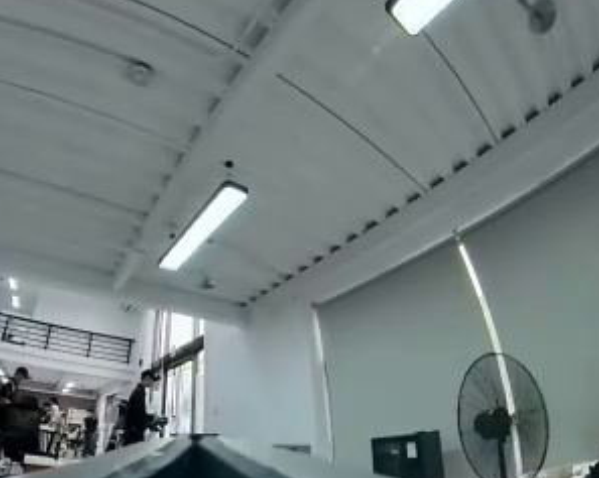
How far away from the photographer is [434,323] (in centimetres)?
265.6

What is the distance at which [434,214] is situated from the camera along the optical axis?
2.716m

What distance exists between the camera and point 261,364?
372.3cm

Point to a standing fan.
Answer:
(499, 424)

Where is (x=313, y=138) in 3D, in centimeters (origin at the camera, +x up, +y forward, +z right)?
(68.8, 213.0, 11.3)

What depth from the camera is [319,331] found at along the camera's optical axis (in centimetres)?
350.4

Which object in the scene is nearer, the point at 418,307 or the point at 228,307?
the point at 418,307

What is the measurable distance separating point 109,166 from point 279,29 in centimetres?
145.4

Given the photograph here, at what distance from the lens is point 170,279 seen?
334.0 centimetres

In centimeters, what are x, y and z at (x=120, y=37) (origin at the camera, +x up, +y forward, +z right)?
(110.1, 127.2, -83.6)

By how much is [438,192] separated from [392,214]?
465 millimetres

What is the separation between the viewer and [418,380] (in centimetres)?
255.3

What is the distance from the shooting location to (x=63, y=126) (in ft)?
5.043

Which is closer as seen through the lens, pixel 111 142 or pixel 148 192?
pixel 111 142

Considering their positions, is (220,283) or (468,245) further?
(220,283)

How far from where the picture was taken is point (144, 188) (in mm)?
2155

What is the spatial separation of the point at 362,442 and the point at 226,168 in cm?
275.6

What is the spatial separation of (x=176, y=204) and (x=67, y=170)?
91.8 cm
